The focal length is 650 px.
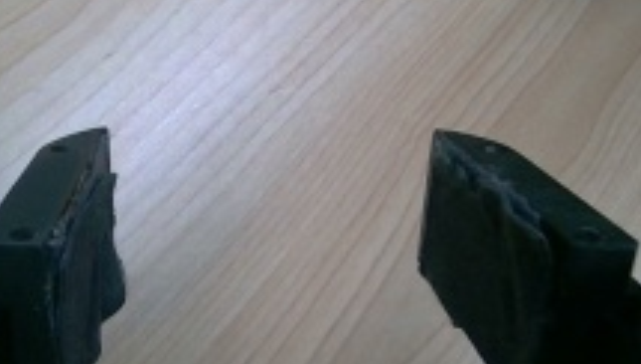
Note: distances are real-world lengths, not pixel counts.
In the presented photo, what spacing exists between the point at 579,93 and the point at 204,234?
0.12 metres

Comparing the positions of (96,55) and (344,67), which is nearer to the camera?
(96,55)

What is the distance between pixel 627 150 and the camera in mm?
197

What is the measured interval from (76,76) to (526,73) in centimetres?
12.5

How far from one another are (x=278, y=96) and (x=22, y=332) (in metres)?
0.11

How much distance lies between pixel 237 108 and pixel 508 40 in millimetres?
86

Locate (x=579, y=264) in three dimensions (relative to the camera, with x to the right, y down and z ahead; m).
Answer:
(0.025, 0.008, 0.068)

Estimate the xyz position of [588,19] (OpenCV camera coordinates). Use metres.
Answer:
(0.079, -0.049, 0.211)

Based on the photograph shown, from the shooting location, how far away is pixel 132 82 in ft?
0.51

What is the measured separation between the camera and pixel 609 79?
205 mm

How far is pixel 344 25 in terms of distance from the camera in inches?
7.15

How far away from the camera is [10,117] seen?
0.466 feet

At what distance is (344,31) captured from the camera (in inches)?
7.13

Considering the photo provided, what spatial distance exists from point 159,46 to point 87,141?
0.236ft

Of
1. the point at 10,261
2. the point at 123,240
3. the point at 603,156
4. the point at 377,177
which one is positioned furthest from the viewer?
the point at 603,156

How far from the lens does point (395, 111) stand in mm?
177

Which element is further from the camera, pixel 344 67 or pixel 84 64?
pixel 344 67

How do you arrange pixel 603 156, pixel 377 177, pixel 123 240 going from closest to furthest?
pixel 123 240, pixel 377 177, pixel 603 156

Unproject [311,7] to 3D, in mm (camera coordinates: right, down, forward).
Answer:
(-3, -48, 180)

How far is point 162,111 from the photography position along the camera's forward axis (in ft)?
0.51

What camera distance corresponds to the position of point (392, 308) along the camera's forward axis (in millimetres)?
157

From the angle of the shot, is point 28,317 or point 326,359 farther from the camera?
point 326,359

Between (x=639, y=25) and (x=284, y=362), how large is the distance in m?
0.15
